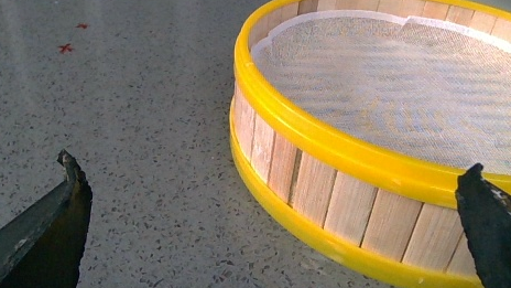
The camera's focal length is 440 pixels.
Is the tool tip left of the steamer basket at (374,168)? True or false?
true

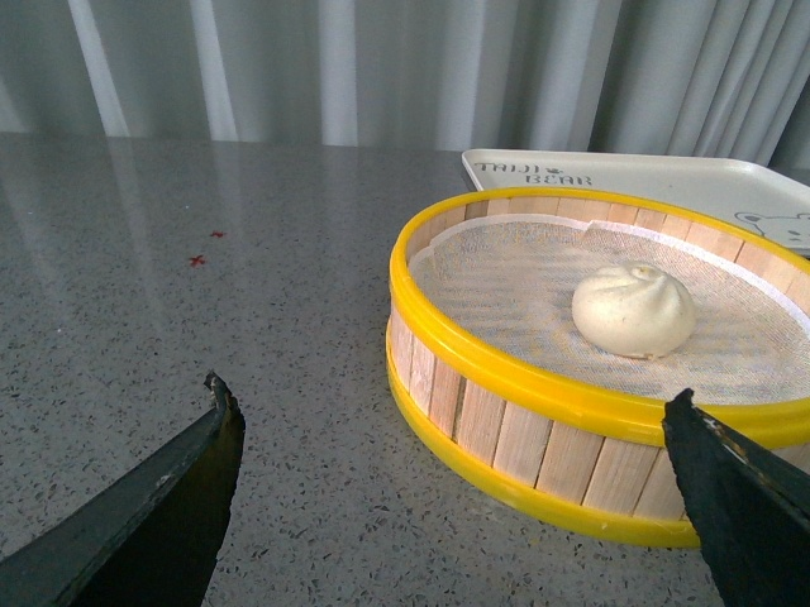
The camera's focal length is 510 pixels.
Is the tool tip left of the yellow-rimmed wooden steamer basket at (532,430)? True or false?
true

